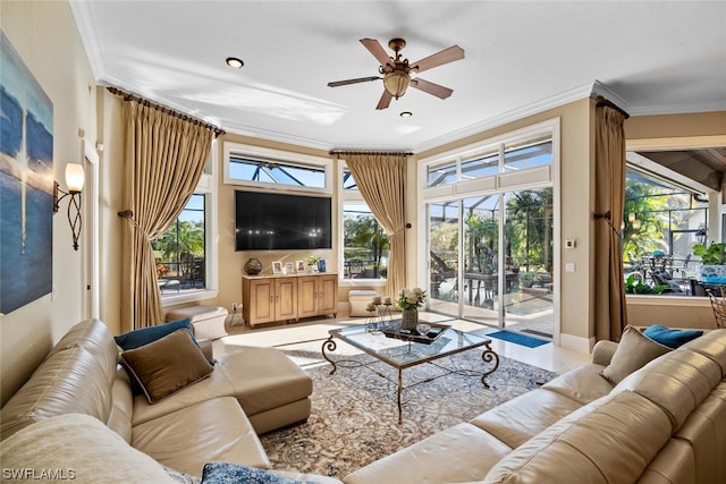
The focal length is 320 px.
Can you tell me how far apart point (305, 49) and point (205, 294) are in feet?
11.9

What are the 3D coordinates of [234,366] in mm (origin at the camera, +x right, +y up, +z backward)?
(-948, -919, -2371)

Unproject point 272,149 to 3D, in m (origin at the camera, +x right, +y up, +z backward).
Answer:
(-1.53, 1.58, -5.46)

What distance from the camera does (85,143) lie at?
283 cm

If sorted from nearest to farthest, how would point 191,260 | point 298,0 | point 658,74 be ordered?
point 298,0 < point 658,74 < point 191,260

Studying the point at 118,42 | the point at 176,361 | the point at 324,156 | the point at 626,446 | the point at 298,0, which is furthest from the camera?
the point at 324,156

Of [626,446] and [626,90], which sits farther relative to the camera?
[626,90]

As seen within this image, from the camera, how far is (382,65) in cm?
279

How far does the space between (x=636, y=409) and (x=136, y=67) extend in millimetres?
4593

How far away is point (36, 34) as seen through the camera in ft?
5.61

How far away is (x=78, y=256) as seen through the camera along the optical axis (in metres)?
2.76

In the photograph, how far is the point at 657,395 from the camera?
106cm

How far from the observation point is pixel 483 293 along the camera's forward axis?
5227 mm

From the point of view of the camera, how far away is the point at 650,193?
4664 mm

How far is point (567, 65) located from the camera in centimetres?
335

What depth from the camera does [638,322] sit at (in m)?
4.50

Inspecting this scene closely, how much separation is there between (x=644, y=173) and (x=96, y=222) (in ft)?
23.1

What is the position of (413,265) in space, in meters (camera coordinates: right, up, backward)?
(0.98, -0.46, -6.26)

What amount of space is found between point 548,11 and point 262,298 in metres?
4.71

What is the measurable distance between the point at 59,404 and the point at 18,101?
1277 mm

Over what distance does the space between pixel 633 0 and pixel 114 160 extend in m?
5.21

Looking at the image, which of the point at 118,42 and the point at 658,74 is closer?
the point at 118,42
